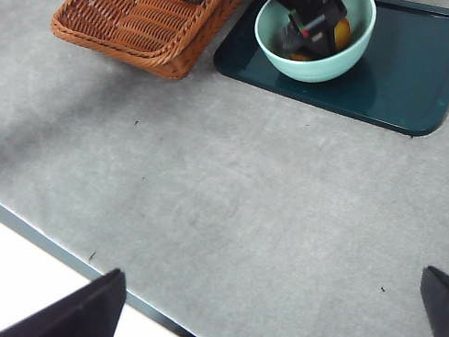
* **Euclidean distance to the tray seen at column 401, row 88 from fingertips:** 13.6 in
* **tip-to-mint-teal bowl seen at column 273, row 16 offset:** 0.0 in to the left, 3.0 in up, 14.4 in forward
